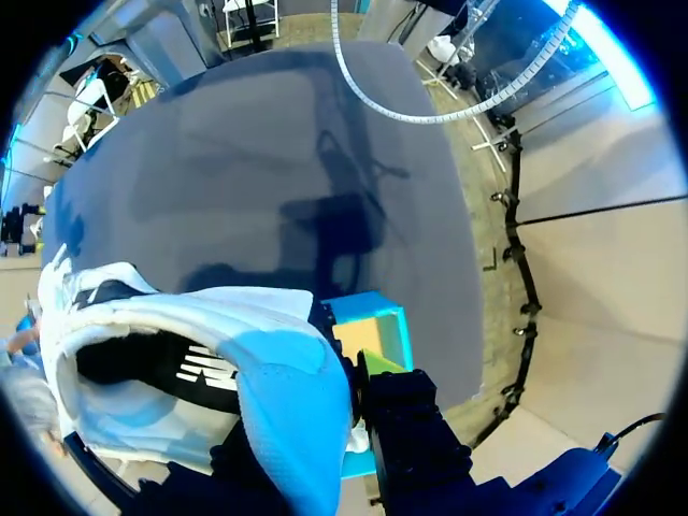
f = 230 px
For this image, determine the depth of the point at (382, 246). [m] Number only.
0.403

quick q: the point at (200, 284) under 0.9 metres from the cam?
yes

The point at (490, 143) vs the point at (432, 227): is the first one nearer the camera?
no

Checking: how far is the point at (495, 387) from the point at (212, 237), in m? Number only.
1.968

The point at (478, 205) closer than 2 metres to the lens?
yes

